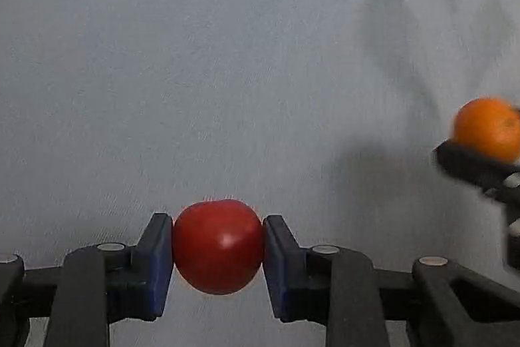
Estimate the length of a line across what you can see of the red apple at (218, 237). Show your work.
Real size ≈ 2.7 cm
Opposite edges: (218, 200), (218, 294)
Size in pixels = 294 - 200 = 94 px
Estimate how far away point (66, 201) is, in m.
0.247
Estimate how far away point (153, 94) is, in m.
0.289
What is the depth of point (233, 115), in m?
0.289
